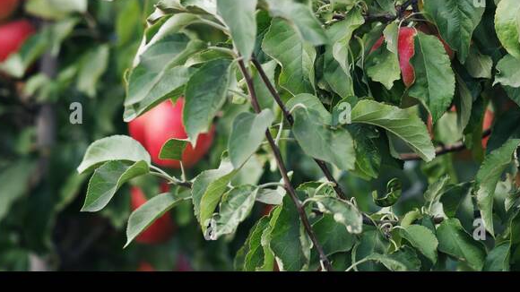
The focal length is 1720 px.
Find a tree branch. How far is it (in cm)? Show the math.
Pixel: (286, 172)
Edge pixels: (237, 57), (327, 270)
Span in pixels = √((327 - 237)² + (270 - 57)²) = 231 px
Real span ≈ 22.5 cm
Depth = focal length · real span / span in pixels = 1720 · 22.5 / 231 = 167.5 cm
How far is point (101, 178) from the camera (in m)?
1.762
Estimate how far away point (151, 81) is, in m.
1.644
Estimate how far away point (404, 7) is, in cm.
185.5
